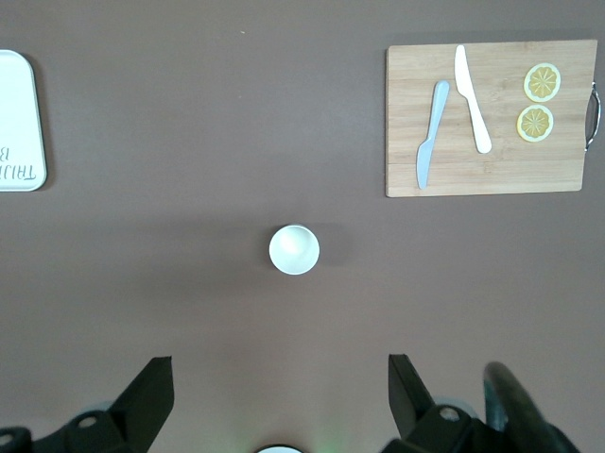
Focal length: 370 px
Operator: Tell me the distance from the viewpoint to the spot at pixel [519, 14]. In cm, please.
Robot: About 58 centimetres
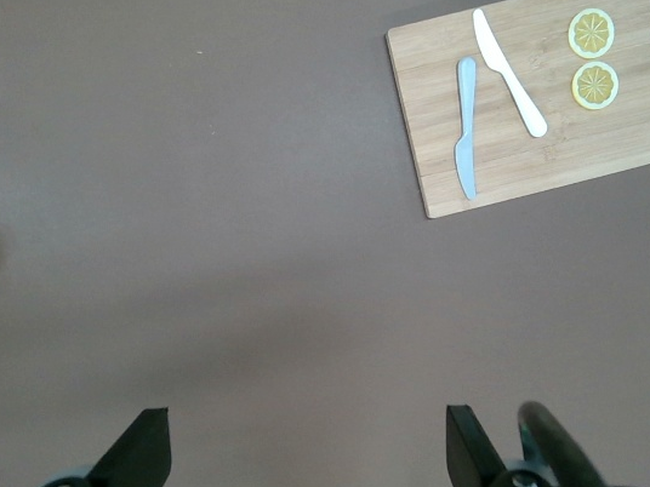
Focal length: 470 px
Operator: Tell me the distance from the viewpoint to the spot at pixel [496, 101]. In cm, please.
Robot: About 58 centimetres
